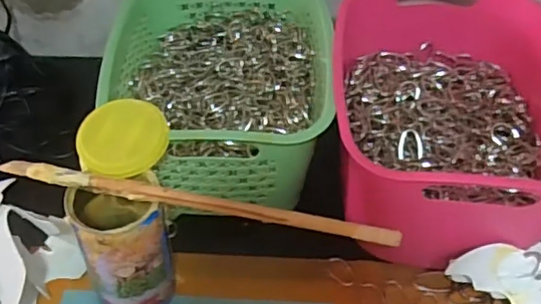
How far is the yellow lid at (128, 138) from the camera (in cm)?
41.3
